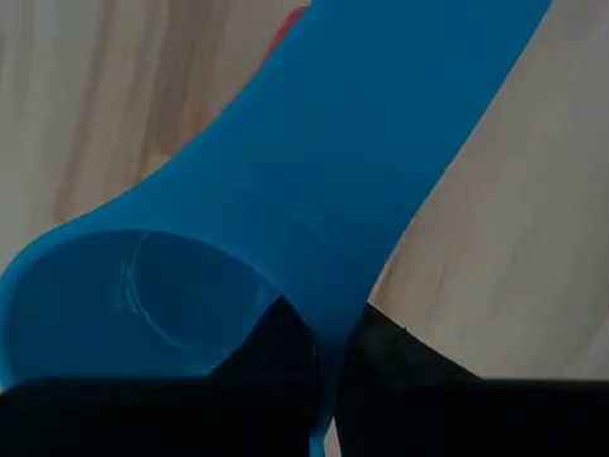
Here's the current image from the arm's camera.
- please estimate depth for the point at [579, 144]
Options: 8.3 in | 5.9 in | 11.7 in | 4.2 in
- 8.3 in
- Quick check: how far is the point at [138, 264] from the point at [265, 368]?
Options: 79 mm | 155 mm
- 79 mm
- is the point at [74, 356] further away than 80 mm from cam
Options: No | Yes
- Yes
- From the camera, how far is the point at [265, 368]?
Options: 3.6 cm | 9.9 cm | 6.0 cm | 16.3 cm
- 6.0 cm
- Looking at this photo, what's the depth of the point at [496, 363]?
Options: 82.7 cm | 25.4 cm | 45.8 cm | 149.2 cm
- 25.4 cm
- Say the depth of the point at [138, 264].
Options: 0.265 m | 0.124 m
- 0.124 m
